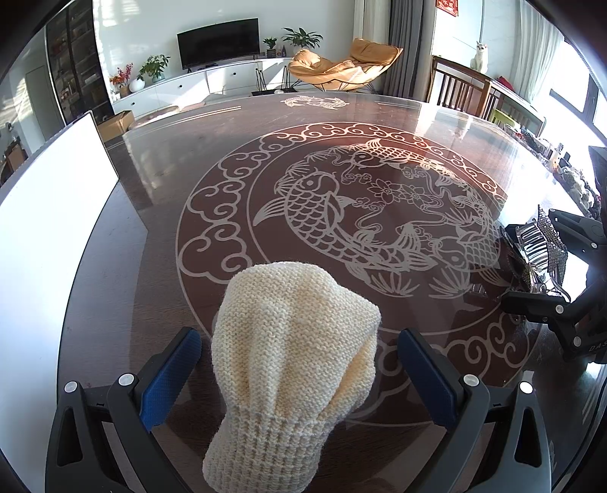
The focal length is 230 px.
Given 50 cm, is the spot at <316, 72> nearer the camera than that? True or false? False
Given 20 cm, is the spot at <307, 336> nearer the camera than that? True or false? True
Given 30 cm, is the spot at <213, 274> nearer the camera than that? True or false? True
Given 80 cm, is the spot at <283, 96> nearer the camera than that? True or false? True
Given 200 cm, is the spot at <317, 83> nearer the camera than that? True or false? True
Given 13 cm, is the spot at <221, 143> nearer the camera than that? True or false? False
